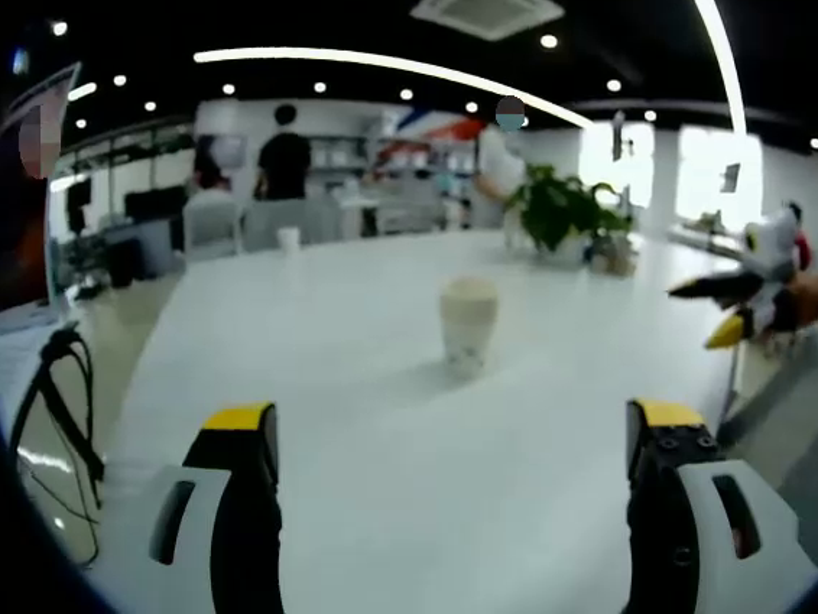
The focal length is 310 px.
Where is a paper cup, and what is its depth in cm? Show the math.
Position in the image: (468, 299)
Edge pixels: (442, 328), (492, 328)
Size in pixels = 492 - 442 = 50 px
Physical size ≈ 5.6 cm
Depth = focal length · physical size / size in pixels = 310 · 5.6 / 50 = 34.7 cm
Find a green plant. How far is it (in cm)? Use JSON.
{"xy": [560, 208], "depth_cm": 78.4}
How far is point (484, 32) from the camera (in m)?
2.192
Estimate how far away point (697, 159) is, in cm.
368.6
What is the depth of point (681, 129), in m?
3.806
